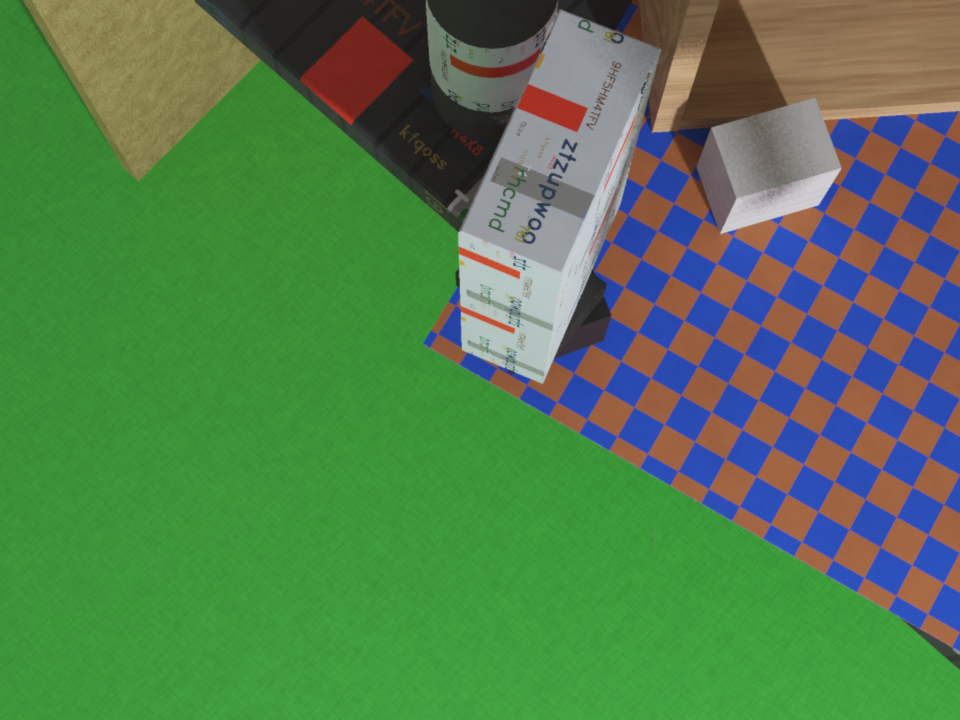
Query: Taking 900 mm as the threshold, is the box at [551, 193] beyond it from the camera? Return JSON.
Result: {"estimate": false}
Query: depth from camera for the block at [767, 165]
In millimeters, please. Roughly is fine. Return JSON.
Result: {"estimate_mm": 790}
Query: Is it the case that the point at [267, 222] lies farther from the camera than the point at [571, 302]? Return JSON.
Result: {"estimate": true}
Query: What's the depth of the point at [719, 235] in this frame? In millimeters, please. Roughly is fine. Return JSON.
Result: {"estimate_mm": 839}
